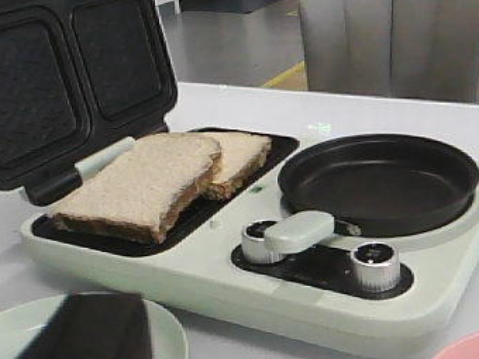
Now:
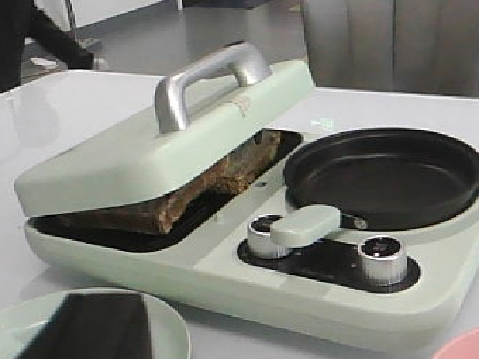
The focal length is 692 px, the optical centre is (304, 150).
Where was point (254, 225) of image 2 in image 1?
[248, 231]
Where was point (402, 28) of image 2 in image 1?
[399, 34]
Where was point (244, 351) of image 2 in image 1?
[239, 356]
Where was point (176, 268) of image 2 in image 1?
[171, 272]
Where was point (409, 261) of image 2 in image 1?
[402, 267]
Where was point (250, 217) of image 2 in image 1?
[244, 222]
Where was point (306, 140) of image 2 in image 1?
[302, 145]
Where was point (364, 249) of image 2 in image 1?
[357, 256]
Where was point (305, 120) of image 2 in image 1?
[302, 125]
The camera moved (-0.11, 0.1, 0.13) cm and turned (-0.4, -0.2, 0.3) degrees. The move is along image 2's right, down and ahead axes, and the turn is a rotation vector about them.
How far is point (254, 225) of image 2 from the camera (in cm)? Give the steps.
Match in image 1: (248, 231)
Lens distortion: small
Without the rotation = (248, 231) rotated by (0.4, 0.2, -0.3) degrees = (251, 226)
Parallax in x = 251 - 254 = -3 px, too small to triangulate
Depth: about 48.7 cm
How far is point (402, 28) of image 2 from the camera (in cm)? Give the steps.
Match in image 1: (399, 34)
Lens distortion: small
Without the rotation = (399, 34) rotated by (0.4, 0.2, -0.3) degrees = (401, 28)
Parallax in x = 401 - 402 = -1 px, too small to triangulate
Depth: about 184.7 cm
